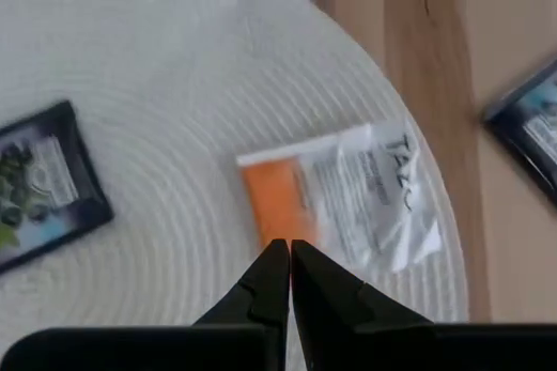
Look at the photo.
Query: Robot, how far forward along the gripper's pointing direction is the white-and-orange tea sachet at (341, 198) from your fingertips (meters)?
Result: The white-and-orange tea sachet at (341, 198) is 0.049 m ahead.
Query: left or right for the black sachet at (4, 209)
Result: Should be left.
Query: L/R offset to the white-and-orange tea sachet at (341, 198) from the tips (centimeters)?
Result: It comes to 2.5 cm to the right.
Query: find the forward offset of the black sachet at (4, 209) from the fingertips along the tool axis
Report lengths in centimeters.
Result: About 4.0 cm along the axis.
